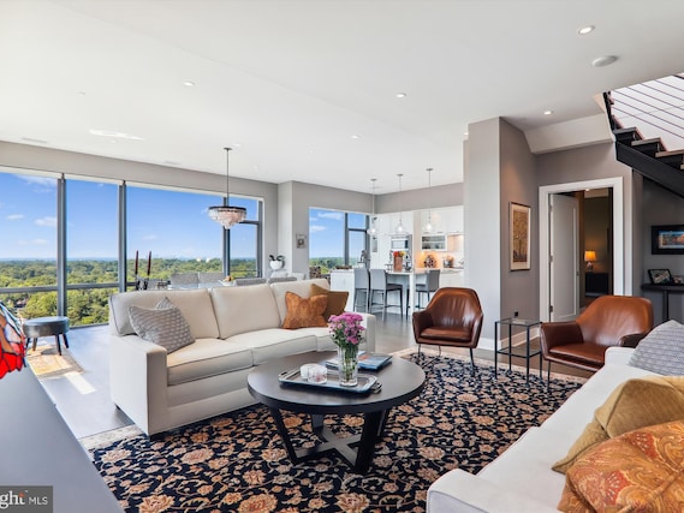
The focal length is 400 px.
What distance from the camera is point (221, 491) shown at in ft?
6.71

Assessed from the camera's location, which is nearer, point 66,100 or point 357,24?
point 357,24

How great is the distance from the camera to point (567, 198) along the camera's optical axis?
625cm

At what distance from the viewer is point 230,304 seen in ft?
12.2

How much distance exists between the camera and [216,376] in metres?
2.90

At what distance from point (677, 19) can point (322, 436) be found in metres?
3.90

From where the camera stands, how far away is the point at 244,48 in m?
3.34

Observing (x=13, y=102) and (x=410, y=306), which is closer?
(x=13, y=102)

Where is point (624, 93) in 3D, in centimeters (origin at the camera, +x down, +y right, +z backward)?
(-225, 390, -534)

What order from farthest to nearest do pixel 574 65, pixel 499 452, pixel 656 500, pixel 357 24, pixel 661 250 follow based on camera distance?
pixel 661 250
pixel 574 65
pixel 357 24
pixel 499 452
pixel 656 500

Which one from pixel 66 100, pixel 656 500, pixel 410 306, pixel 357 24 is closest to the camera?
pixel 656 500

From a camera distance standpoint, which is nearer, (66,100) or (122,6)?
(122,6)

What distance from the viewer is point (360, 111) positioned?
15.7ft

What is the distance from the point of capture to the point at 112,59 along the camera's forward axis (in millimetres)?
3564

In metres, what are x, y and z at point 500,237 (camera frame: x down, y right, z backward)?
(-0.24, 2.01, -4.95)

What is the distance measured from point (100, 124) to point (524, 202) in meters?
5.80

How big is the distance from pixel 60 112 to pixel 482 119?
517cm

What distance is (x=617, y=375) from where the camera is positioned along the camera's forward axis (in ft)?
7.35

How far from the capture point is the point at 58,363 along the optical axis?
461cm

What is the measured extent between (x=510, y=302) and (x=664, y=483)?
4.60 meters

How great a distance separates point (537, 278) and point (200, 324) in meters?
4.70

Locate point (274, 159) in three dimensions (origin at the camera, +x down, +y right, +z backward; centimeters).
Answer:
(-174, -120, -715)

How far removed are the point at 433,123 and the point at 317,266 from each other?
5.51 metres
